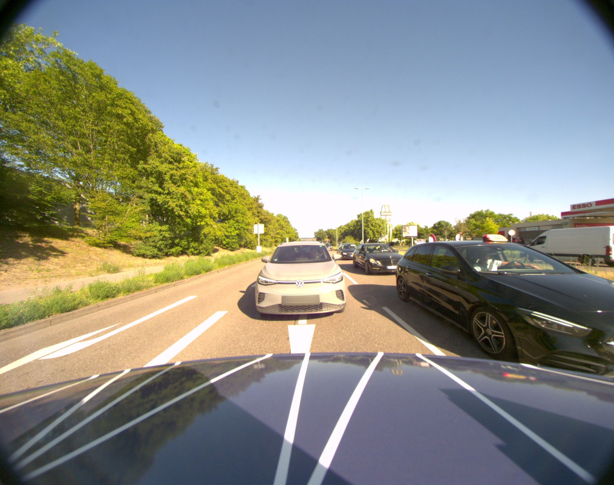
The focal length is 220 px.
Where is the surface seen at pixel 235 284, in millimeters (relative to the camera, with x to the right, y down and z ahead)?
(-3224, 1728, 9551)

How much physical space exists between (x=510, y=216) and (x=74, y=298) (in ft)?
279

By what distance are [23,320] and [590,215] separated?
59.0 m

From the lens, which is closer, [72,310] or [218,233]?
[72,310]

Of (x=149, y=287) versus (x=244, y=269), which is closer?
(x=149, y=287)

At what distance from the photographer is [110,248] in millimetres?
13597

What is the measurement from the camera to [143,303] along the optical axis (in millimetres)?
6688

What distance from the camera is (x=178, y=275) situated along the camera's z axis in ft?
29.6

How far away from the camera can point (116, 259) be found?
1279 centimetres

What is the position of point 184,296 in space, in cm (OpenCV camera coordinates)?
(-428, 179, 744)

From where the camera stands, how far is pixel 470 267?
4598mm

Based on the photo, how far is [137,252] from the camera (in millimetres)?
13903

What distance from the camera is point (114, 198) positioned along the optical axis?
16328 mm

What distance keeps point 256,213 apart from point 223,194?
1346cm

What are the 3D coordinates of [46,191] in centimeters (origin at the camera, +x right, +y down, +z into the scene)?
(-1333, -271, 1098)

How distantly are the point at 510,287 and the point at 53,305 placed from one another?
29.0 ft

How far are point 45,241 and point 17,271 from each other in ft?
12.3

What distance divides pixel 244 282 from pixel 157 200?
8540 millimetres

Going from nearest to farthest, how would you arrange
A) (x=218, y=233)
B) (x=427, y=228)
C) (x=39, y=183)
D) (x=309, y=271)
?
(x=309, y=271), (x=39, y=183), (x=218, y=233), (x=427, y=228)

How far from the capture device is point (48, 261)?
9682 millimetres

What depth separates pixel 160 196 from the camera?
14.1 meters

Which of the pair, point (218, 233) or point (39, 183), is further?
point (218, 233)

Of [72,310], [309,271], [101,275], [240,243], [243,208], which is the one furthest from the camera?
[240,243]
